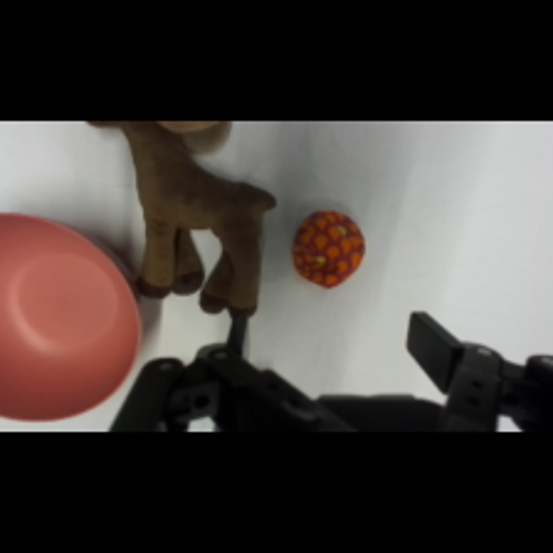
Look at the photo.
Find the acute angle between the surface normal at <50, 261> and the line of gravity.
7°
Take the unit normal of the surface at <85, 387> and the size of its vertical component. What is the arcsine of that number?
26°
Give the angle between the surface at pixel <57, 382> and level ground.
58°
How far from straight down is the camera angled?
14°
